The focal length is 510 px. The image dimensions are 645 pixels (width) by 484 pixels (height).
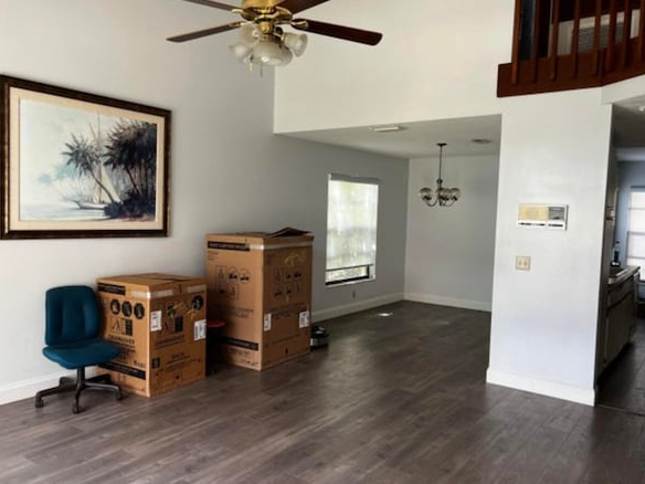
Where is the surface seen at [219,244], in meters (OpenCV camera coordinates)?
(-1.00, 0.03, 5.00)

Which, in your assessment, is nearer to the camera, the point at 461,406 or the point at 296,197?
the point at 461,406

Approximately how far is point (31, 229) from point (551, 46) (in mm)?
4256

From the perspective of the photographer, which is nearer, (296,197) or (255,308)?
(255,308)

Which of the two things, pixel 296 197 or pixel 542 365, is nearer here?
pixel 542 365

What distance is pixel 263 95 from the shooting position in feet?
18.9

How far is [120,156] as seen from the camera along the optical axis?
4.37 metres

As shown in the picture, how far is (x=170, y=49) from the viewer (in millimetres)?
4702

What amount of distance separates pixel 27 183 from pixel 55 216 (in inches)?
12.3

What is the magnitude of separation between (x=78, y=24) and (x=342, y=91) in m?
2.49

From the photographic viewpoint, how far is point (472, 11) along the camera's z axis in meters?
4.47

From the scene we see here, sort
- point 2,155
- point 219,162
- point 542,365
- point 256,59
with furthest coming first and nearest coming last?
point 219,162, point 542,365, point 2,155, point 256,59

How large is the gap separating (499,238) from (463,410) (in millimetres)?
1503

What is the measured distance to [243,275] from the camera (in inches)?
192

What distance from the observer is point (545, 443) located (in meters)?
3.41

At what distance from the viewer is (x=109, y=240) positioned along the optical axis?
4367 mm

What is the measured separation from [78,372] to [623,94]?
14.6 ft

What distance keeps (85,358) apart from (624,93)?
4294mm

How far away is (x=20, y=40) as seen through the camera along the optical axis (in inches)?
145

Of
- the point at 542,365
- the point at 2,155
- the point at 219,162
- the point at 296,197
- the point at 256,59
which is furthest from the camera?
the point at 296,197

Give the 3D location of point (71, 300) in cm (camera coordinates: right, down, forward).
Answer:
(-194, 45, 397)

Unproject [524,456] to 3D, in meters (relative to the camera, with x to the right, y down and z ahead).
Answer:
(1.26, 1.34, 3.21)

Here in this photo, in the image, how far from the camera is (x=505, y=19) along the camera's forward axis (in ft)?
14.2
